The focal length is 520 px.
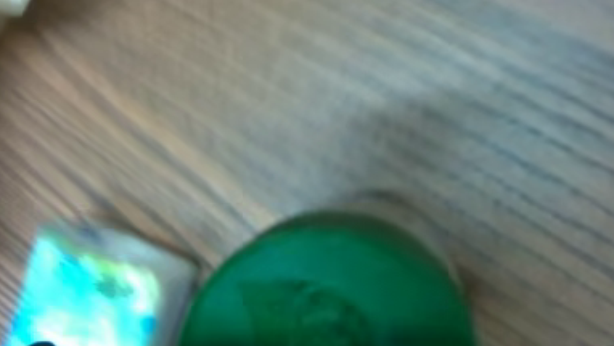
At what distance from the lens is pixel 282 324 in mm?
109

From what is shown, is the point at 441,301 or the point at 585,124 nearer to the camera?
the point at 441,301

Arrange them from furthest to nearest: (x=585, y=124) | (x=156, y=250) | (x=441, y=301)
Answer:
(x=156, y=250), (x=585, y=124), (x=441, y=301)

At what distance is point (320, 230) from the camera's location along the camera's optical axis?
109 millimetres

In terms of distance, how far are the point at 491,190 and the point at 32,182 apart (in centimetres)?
17.9

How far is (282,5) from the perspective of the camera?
0.632 feet

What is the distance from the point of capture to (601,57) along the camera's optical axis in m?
0.17

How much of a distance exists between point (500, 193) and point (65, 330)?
157mm

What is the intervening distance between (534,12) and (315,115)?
84 mm

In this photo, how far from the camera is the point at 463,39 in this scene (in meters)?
0.18

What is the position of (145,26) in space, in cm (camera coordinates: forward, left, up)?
(20.4, 6.1, 5.6)

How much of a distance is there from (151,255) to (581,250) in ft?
0.50

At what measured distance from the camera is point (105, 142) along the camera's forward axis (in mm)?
210

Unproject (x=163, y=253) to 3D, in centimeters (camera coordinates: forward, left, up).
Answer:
(19.7, 5.3, -3.0)

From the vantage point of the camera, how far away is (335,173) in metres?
0.19

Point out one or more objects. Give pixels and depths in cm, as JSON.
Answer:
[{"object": "green lid", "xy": [331, 345], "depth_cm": 10.7}]

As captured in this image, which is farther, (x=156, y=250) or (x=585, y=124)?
(x=156, y=250)

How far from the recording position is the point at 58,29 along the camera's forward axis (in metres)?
0.21
